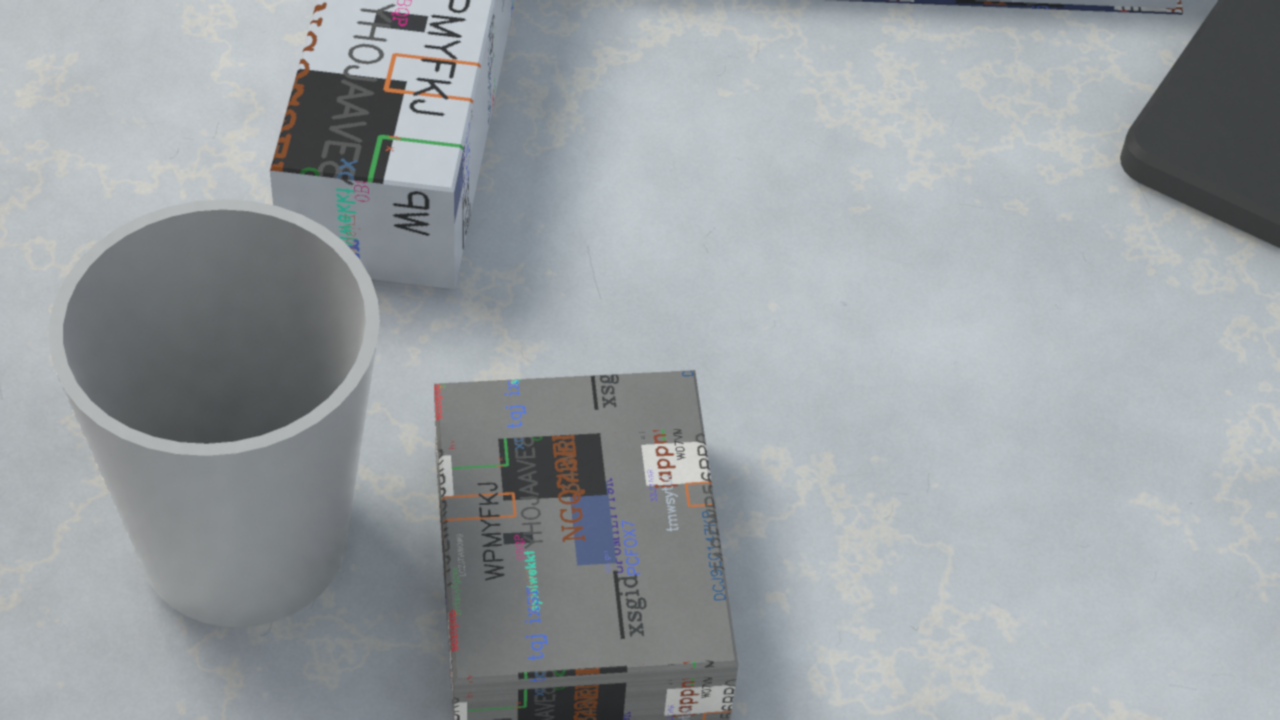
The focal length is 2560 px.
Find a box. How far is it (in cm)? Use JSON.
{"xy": [582, 550], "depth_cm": 57.9}
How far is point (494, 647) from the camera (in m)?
0.562
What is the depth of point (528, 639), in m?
0.564
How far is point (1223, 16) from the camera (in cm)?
72.0
